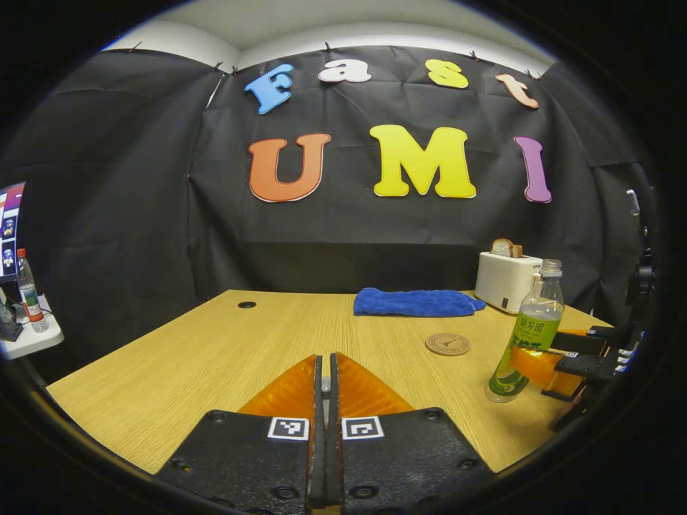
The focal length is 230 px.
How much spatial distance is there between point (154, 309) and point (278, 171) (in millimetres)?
760

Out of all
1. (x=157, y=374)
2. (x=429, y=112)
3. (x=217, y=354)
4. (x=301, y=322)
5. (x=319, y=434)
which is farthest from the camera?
(x=429, y=112)

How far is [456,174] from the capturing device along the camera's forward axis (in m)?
0.643

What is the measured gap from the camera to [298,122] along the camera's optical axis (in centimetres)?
73.7

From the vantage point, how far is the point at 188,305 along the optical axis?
758 mm

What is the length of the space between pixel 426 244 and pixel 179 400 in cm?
72.9

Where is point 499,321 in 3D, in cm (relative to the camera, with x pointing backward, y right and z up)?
(-43.7, 37.8, -16.9)

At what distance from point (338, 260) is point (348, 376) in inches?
24.27

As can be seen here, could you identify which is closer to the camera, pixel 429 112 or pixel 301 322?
pixel 301 322

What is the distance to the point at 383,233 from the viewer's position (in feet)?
2.285

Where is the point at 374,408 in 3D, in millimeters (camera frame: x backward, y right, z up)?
(-81, 16, -76)

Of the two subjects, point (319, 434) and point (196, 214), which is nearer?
point (319, 434)

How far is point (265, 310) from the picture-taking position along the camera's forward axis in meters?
0.576

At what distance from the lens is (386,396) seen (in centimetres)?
9.1

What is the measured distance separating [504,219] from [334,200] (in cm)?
59.3

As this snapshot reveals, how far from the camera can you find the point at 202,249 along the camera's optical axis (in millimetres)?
777

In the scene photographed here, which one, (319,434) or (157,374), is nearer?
(319,434)

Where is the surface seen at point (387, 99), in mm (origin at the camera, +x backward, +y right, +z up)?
(-664, 184, 682)

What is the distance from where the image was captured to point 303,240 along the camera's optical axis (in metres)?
0.730

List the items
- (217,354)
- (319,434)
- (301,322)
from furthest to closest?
(301,322) > (217,354) > (319,434)

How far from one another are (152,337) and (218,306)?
0.861 ft

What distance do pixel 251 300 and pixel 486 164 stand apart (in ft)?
3.105

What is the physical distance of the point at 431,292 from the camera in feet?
2.066
